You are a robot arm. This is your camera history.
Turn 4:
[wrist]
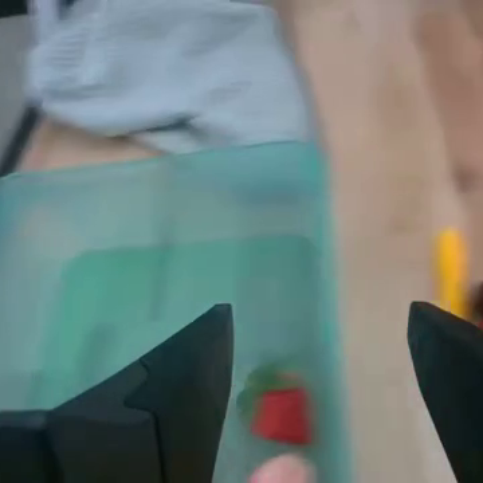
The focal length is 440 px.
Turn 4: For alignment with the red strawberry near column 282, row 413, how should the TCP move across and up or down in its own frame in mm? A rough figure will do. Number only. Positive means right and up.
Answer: -10, -80
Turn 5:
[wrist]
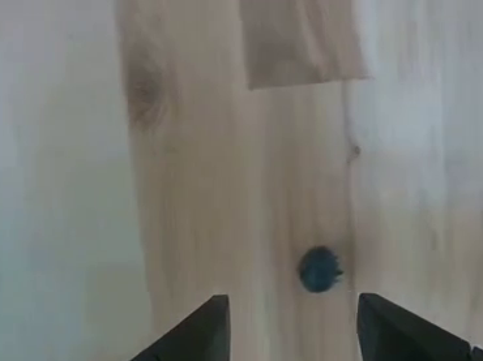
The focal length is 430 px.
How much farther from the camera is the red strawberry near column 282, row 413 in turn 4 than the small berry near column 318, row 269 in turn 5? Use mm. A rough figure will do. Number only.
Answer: 37
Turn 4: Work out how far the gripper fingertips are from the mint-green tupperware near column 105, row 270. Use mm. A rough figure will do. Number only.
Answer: 206
